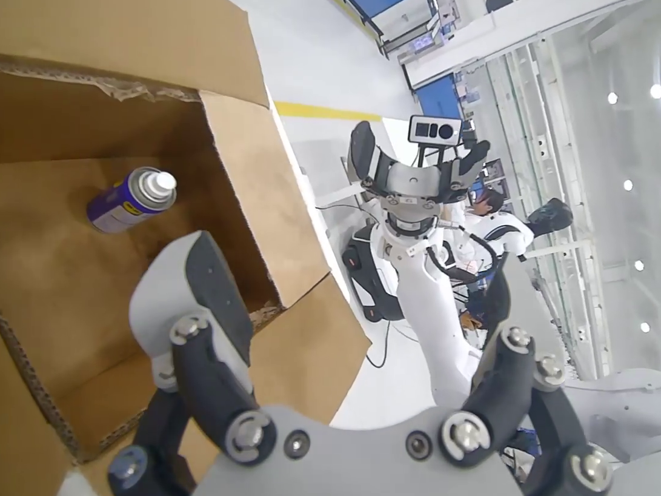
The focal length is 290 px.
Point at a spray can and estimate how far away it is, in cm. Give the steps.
Pixel: (145, 193)
Edge pixels: (122, 180), (142, 221)
Span in pixels = √((142 - 122)² + (221 - 180)²) = 46 px
Actual span ≈ 4.1 cm
Distance = focal length × actual span / span in pixels = 290 × 4.1 / 46 = 25.8 cm
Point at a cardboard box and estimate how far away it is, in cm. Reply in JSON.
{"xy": [102, 63], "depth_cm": 19.6}
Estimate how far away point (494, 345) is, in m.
0.083
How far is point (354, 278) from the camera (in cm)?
202.1
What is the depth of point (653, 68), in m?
4.099
